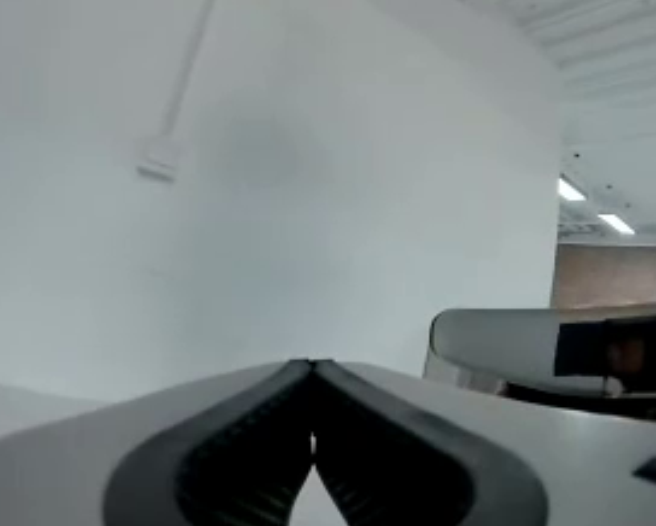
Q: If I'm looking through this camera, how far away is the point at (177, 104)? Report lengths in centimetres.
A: 72.5 centimeters
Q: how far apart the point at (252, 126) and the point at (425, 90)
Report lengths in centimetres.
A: 66.3 centimeters
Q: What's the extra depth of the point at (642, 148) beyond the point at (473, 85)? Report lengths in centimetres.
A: 115.3 centimeters
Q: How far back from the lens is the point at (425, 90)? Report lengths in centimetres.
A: 113.5 centimeters
